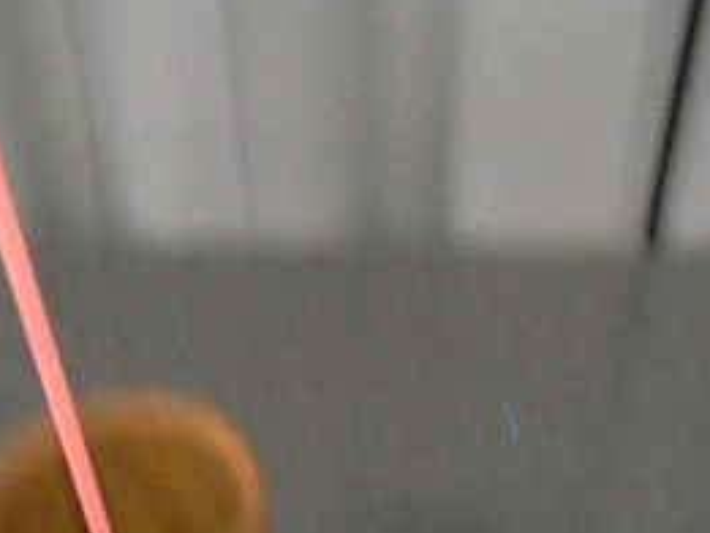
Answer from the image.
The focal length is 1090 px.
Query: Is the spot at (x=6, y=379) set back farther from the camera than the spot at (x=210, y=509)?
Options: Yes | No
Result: Yes
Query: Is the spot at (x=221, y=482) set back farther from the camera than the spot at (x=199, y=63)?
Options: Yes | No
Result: No
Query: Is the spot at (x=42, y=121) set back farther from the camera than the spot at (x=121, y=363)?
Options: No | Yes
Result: Yes
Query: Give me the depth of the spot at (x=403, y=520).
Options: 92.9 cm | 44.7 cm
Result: 44.7 cm
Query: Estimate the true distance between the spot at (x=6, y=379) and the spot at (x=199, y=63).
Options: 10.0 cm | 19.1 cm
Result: 19.1 cm
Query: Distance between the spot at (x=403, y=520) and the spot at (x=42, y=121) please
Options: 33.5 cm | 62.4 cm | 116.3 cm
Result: 33.5 cm
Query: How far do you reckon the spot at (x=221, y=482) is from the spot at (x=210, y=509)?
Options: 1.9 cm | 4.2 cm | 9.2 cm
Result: 1.9 cm
